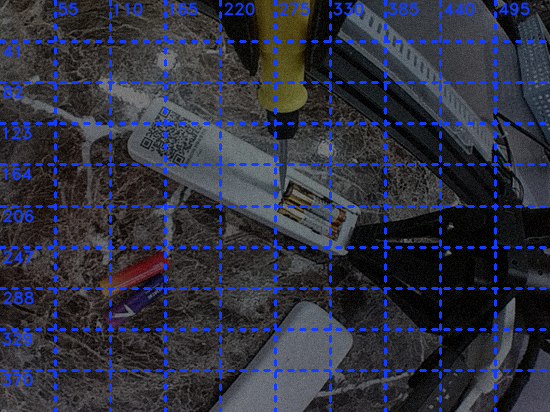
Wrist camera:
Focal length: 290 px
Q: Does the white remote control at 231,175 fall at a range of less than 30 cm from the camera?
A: Yep
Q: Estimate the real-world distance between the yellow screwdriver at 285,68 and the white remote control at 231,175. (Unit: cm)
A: 7.9 cm
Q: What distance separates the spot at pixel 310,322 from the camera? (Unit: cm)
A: 17.5 cm
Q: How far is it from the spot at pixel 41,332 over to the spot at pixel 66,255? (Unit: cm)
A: 5.1 cm
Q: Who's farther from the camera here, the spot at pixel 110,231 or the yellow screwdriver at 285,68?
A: The spot at pixel 110,231
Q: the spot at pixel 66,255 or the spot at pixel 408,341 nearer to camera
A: The spot at pixel 66,255
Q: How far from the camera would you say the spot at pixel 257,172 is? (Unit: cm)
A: 16.5 cm
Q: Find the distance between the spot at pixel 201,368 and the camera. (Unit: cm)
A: 16.1 cm
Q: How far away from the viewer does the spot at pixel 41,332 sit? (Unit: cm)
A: 12.1 cm
